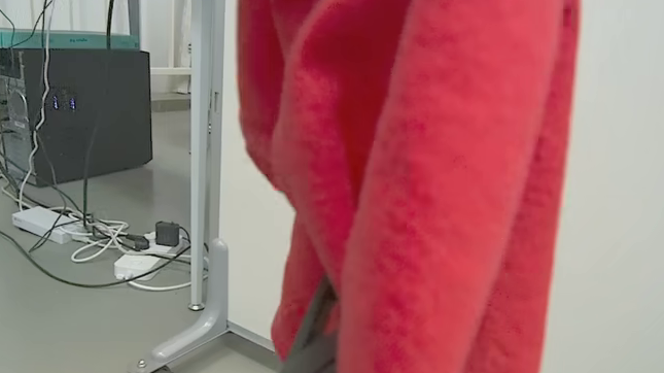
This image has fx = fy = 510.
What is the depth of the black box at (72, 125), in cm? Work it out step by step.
Actual span ≈ 45.4 cm
Edges: (71, 48), (74, 179)
Span in pixels = √((74 - 71)² + (179 - 48)²) = 131 px
Depth = focal length × actual span / span in pixels = 510 × 45.4 / 131 = 176.7 cm
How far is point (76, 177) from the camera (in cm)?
183.9
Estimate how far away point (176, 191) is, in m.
1.972
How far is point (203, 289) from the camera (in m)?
1.193
